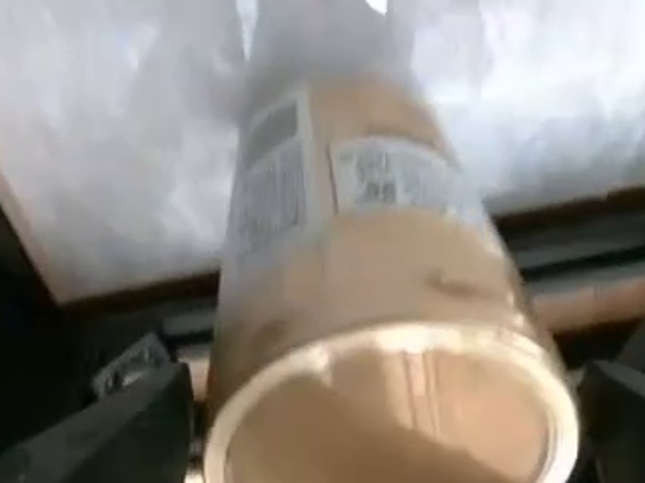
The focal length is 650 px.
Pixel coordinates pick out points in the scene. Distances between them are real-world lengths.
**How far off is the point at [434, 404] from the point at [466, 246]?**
2.6 cm

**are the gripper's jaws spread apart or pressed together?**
they're spread apart.

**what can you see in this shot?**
there's a shiny tan cylindrical container, a whitish surface behind it, and dark gripper parts at the lower corners.

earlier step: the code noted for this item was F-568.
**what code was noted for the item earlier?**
it was F-568

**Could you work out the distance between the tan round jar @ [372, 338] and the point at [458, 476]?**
3.2 cm

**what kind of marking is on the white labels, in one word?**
print

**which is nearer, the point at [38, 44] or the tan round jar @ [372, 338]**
the tan round jar @ [372, 338]

